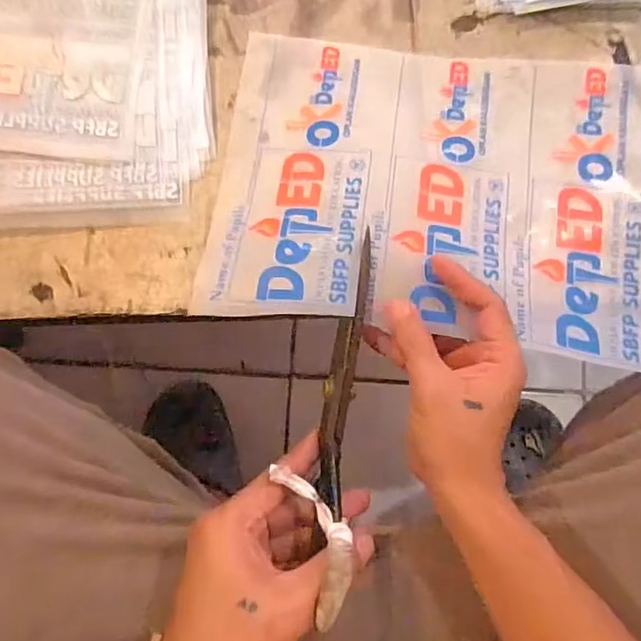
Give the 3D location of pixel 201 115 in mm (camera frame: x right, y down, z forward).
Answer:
(-92, -158, 426)

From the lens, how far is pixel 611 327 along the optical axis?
0.389 m

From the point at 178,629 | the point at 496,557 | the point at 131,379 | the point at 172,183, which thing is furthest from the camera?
the point at 131,379

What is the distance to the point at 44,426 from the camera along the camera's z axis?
0.375 meters

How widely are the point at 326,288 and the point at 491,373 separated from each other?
0.116 meters

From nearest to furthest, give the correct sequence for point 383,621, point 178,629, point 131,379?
point 178,629, point 383,621, point 131,379

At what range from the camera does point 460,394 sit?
33.5cm

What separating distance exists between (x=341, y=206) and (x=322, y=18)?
0.581ft

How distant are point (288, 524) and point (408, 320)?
14.3cm

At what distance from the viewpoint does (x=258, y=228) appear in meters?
0.400

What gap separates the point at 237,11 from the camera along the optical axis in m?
0.450

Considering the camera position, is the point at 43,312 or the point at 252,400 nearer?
the point at 43,312

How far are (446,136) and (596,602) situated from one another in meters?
0.319

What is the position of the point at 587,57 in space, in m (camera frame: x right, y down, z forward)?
(0.205, -0.203, 0.425)

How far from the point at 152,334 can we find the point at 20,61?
39.6 cm

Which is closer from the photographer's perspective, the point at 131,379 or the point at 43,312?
the point at 43,312

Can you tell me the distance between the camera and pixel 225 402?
74.3 cm

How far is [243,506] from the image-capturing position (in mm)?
312

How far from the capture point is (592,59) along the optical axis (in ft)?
1.391

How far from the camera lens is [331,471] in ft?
1.129

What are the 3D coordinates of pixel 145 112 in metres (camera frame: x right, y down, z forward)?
(-0.133, -0.158, 0.419)

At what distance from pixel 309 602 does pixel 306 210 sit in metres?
0.246

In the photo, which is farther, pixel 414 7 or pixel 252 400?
pixel 252 400
